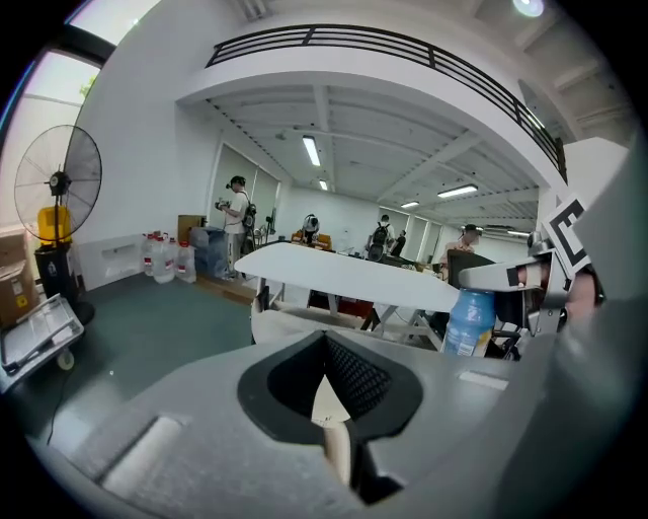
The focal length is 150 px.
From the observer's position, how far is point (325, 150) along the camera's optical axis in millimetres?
3116

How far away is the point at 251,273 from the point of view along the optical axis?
1.672 ft

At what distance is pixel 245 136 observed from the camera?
9.159 feet

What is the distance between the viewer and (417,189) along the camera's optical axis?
13.071 ft

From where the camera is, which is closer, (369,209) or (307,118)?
(307,118)

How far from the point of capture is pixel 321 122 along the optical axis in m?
1.847

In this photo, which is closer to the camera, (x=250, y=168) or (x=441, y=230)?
(x=250, y=168)

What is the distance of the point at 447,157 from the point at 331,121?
197.8 centimetres

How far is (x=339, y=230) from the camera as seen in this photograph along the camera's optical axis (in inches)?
234.78

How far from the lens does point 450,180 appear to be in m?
2.785

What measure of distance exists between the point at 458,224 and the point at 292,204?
6.659 metres

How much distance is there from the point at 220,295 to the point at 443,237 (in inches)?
280.73

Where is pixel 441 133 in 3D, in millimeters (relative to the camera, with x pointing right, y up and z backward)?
(1707, 1760, -1491)

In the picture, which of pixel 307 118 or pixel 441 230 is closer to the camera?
pixel 307 118

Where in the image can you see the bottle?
[470,322]

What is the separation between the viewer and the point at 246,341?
1.059m

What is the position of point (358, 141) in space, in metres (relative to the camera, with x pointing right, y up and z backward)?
(0.704, 2.224, -2.515)

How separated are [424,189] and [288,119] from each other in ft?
13.136
